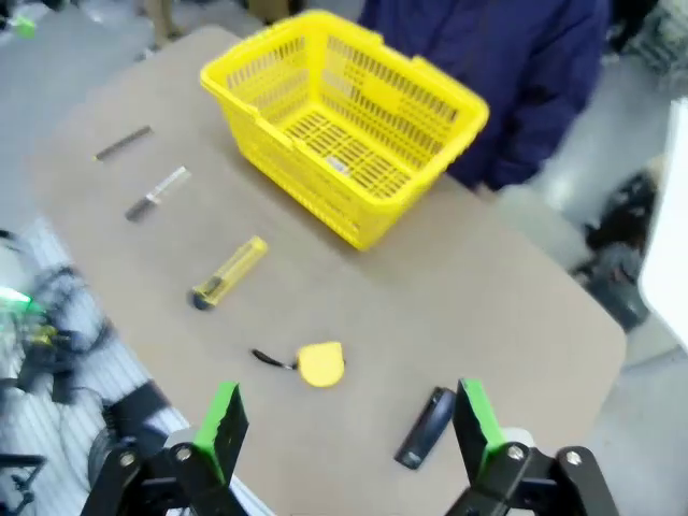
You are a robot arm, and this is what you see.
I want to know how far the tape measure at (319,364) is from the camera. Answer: 50.8 centimeters
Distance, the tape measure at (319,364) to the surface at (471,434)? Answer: 41.4 centimeters
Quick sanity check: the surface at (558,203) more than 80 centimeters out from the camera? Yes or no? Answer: yes
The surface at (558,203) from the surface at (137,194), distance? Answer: 196.4 centimeters
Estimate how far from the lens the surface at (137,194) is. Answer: 61.9 centimeters
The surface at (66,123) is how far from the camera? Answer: 68.3 centimeters
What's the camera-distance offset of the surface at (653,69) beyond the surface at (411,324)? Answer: 229.3 centimeters
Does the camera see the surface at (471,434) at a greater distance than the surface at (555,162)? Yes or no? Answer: no
